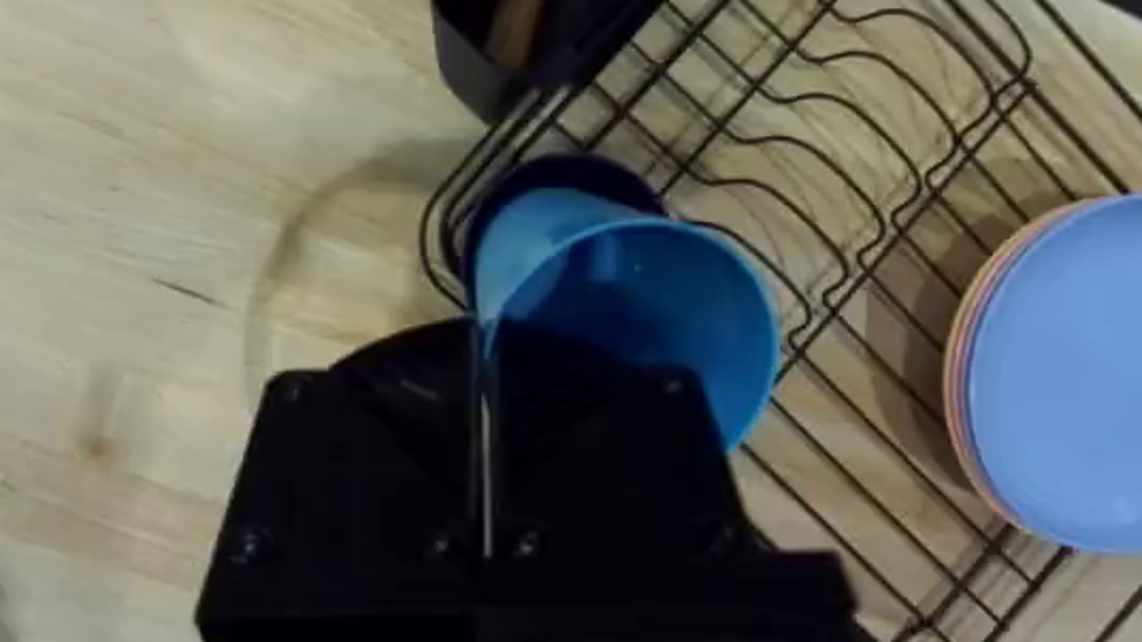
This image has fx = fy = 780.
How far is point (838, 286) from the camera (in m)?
0.411
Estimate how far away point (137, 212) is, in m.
0.367
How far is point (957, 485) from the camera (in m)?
0.429
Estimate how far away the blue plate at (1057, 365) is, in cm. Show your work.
Actual span ≈ 15.6 cm
Edges: (1056, 225), (1056, 538)
Span in the image = 538 - 225 = 313 px
Depth = focal length * actual span / span in the image = 780 * 15.6 / 313 = 38.9 cm
